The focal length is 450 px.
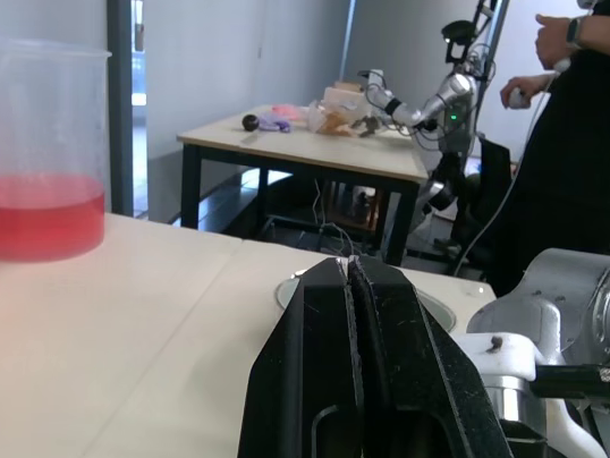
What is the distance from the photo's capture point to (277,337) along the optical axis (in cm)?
7.0

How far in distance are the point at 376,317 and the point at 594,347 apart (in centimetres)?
22.2

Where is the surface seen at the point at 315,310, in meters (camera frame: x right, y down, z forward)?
(0.002, 0.013, 0.071)

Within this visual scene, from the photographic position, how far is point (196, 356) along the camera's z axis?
440 mm

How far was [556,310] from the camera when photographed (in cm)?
22.1

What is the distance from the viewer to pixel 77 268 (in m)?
0.574

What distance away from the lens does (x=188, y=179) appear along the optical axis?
4.553 ft

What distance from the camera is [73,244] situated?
0.593m

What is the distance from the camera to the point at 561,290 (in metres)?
0.249

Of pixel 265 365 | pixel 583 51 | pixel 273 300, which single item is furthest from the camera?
pixel 583 51

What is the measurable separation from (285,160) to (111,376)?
1.002 m

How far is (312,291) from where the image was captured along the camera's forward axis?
0.247ft

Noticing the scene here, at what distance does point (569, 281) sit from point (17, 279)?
1.859 ft

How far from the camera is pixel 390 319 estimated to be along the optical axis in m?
0.068

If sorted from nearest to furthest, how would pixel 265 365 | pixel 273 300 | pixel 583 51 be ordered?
pixel 265 365 → pixel 273 300 → pixel 583 51

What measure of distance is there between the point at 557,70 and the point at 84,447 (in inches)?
45.44

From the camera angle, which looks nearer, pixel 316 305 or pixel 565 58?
pixel 316 305

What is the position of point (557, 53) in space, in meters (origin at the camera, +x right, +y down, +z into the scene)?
(0.563, -0.391, 0.994)

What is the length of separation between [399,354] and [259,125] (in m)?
1.606

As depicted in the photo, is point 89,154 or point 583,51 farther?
point 583,51

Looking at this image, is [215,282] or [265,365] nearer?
[265,365]

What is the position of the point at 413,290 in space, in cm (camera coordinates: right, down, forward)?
(1.8, 1.0, 7.5)

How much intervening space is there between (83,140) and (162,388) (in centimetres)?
35.3
